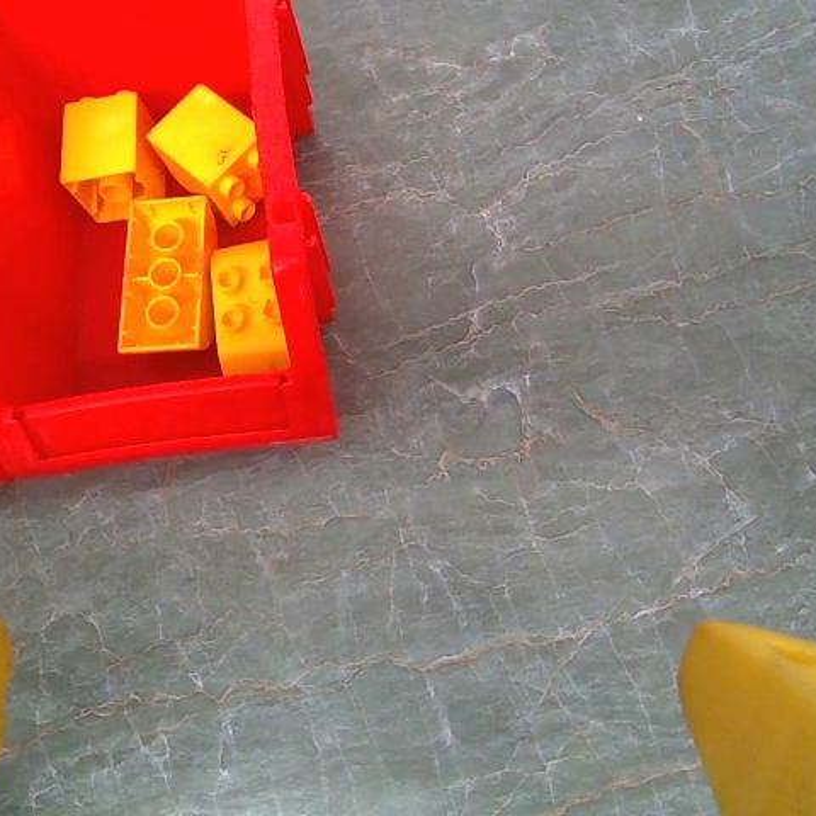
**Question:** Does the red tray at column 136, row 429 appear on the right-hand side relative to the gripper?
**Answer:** No

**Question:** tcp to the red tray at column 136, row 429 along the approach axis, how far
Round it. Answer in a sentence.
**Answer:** The red tray at column 136, row 429 lies ahead of the gripper tips, along the gripper axis, by 5 inches.

